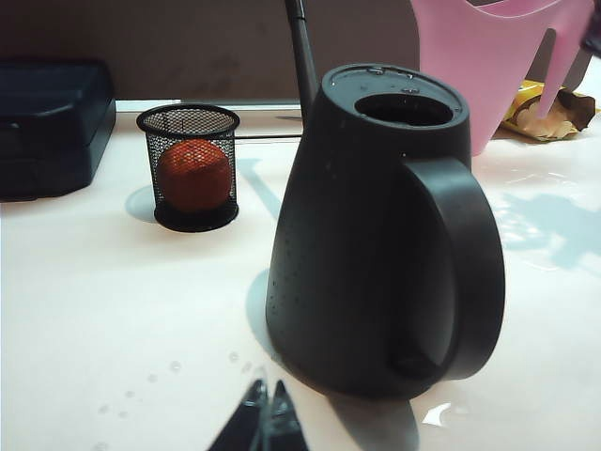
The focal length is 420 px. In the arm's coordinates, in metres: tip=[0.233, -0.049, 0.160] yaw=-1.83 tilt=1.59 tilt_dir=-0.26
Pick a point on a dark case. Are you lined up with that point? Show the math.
Dark case: pixel (52, 128)
Spot straight below the gripper: below the picture
Offset right in the picture: about -0.241 m
Offset up in the picture: about 0.342 m
Picture right, in the arm's axes = (cos(yaw), sin(yaw)) = (cos(-1.83), sin(-1.83)) = (-0.256, -0.967)
Picture up, in the arm's axes = (-sin(yaw), cos(yaw)) = (0.967, -0.256)
Move = offset right * picture right + offset up * picture up = -0.241 * (-0.256, -0.967) + 0.342 * (0.967, -0.256) = (0.392, 0.145) m
New position = tip + move = (0.233, -0.049) + (0.392, 0.145) = (0.625, 0.096) m
Length of the move = sqrt(0.392^2 + 0.145^2) = 0.418 m
Lined up (within 0.02 m)? 0.418 >= 0.02, so no
